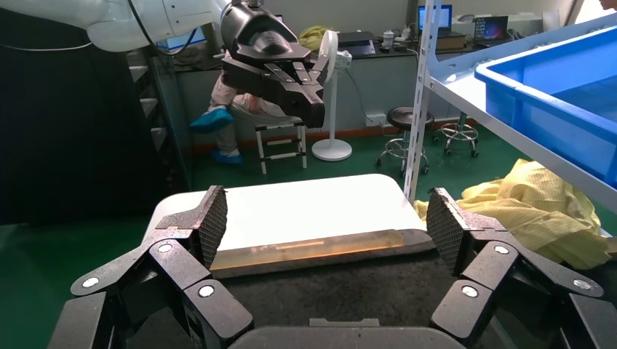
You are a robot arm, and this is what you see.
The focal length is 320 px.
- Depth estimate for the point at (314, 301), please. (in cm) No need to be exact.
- Roughly 48 cm.
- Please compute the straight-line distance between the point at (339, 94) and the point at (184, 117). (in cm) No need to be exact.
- The distance is about 120 cm.
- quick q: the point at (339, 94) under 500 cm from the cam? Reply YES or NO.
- YES
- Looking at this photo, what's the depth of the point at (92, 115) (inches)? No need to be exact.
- I'd estimate 62 in.
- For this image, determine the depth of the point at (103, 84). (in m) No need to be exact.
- It's about 1.51 m away.
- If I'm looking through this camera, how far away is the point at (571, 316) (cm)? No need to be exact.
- Its depth is about 8 cm.
